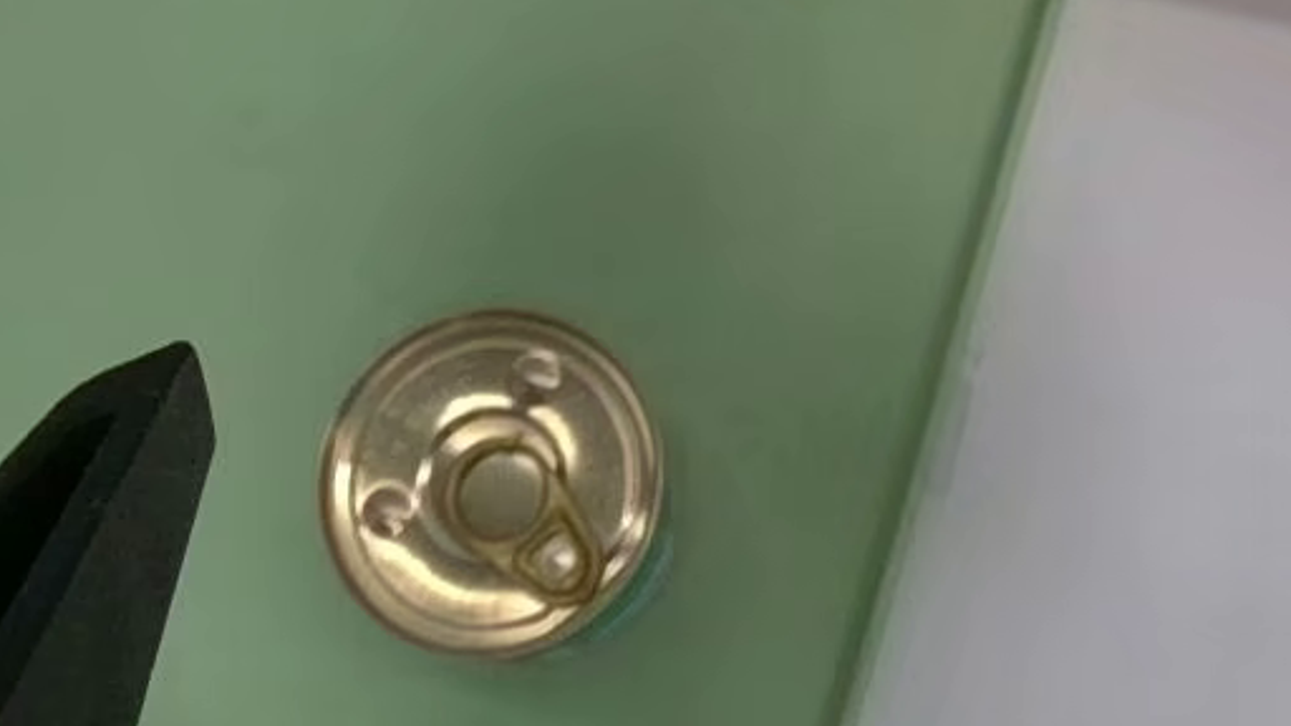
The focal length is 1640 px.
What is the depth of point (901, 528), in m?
0.32
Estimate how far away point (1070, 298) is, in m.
0.33
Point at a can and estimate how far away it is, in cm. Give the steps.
Location: (487, 480)
Edges: (491, 311), (491, 656)
Size in pixels = 656 - 311 = 345 px
Actual size ≈ 6.5 cm
Depth = focal length * actual size / size in pixels = 1640 * 6.5 / 345 = 30.9 cm
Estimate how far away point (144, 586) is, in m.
0.10
